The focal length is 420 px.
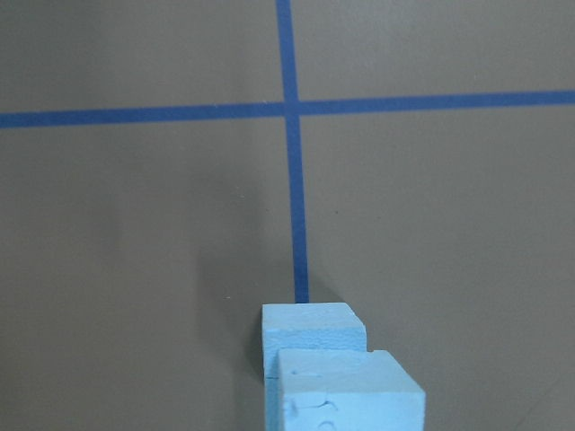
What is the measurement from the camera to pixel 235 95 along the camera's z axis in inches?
11.13

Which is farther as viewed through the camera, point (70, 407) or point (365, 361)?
point (70, 407)

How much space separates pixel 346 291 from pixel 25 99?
251 millimetres

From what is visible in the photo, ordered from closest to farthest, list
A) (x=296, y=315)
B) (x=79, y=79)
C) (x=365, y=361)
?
(x=365, y=361)
(x=296, y=315)
(x=79, y=79)

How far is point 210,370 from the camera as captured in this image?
0.288 metres

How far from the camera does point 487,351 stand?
0.975 ft

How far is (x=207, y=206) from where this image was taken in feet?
0.932

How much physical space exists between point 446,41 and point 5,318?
0.354 meters

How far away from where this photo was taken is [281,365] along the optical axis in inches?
7.83

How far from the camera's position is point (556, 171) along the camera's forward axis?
0.296 metres

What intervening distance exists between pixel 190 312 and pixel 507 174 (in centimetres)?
24.2

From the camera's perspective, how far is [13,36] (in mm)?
273

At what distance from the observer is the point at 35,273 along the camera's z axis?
0.914 feet

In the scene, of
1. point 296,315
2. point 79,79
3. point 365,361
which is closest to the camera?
point 365,361

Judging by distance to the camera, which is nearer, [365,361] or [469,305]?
[365,361]

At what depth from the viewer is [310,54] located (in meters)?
0.285

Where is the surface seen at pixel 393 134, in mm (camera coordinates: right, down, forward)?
(74, -58, 290)

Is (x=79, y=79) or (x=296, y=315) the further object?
(x=79, y=79)

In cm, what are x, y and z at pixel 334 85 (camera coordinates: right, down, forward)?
(3.2, -9.0, 28.6)

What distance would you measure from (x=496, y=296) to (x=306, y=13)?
23.8 centimetres

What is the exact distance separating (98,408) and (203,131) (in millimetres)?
202

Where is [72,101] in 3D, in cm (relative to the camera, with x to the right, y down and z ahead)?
(-14.3, -7.7, 27.7)

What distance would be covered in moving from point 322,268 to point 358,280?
2.7 cm
